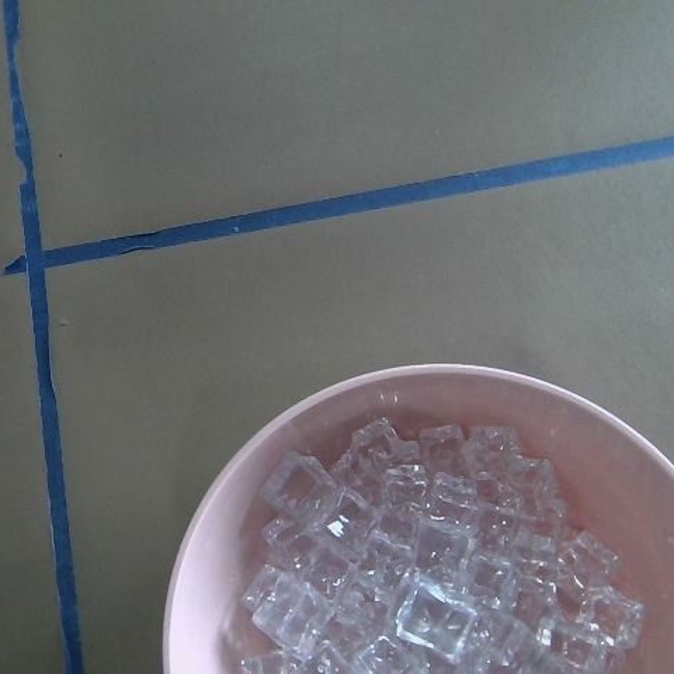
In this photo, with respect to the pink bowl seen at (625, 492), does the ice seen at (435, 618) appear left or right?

left

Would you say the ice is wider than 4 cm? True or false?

false

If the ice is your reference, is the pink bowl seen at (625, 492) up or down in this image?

up

